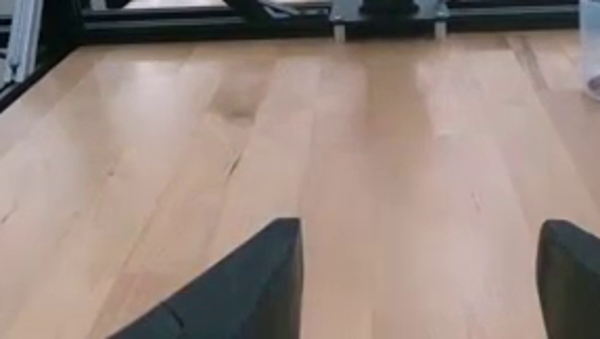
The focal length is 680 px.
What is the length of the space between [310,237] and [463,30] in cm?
42.0

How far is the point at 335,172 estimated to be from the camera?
1.586ft

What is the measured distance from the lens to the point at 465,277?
36.7cm

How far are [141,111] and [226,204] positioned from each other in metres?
0.194

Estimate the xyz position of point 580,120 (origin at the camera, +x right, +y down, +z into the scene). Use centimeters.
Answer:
(22.4, -3.9, 52.4)

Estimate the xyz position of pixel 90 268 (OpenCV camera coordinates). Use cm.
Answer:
(-12.1, 5.8, 40.7)

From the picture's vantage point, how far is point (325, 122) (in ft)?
1.842

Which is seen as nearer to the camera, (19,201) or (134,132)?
(19,201)

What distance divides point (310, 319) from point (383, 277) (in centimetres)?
5.0

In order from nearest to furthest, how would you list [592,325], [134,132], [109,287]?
1. [592,325]
2. [109,287]
3. [134,132]

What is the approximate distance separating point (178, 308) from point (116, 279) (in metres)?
0.336

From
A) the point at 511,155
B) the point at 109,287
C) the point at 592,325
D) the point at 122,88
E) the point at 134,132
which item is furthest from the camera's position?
the point at 122,88

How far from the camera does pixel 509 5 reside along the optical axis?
75.5 centimetres

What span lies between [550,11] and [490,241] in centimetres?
42.7

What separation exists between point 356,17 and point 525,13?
18.7cm

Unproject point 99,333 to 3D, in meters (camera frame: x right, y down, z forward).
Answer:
(-0.101, 0.083, 0.356)

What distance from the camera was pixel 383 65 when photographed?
66.6 cm

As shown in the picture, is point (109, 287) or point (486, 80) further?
point (486, 80)

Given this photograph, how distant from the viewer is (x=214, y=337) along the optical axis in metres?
0.069

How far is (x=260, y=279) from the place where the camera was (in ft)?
0.272

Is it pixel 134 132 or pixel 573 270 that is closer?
pixel 573 270

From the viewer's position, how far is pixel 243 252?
9.2cm

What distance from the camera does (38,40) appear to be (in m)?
0.749
